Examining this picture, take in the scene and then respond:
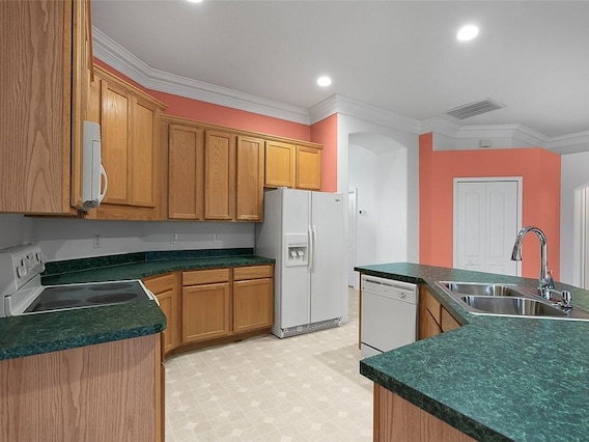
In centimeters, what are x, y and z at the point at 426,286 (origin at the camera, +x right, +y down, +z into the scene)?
(96, 48, 225)

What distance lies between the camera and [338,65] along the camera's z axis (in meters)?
3.24

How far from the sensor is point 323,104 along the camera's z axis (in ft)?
13.7

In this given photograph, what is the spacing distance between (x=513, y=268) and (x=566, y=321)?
386cm

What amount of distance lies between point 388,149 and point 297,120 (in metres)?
1.65

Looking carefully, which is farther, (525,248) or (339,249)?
(525,248)

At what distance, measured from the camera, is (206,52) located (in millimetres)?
3044

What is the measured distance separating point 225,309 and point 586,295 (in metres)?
2.93

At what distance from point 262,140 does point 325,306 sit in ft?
7.01

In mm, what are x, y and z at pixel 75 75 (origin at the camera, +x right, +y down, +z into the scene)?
(-776, -518, 1152)

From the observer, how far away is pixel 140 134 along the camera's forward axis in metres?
2.84

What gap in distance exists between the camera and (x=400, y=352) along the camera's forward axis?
101cm

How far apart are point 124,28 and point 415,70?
2.77 metres

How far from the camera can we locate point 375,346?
9.49 feet

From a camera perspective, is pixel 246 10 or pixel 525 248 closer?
pixel 246 10

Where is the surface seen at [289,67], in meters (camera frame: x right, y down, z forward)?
(-0.04, -1.60, 3.29)

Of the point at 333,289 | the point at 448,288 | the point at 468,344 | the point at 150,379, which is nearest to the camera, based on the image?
the point at 468,344

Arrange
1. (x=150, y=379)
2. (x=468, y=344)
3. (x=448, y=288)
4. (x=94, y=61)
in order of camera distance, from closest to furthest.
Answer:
1. (x=468, y=344)
2. (x=150, y=379)
3. (x=448, y=288)
4. (x=94, y=61)

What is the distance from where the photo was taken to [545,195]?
4695mm

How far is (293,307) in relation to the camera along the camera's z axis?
3581 millimetres

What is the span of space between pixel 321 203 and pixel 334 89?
4.56 ft

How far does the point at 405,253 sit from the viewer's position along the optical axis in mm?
4869
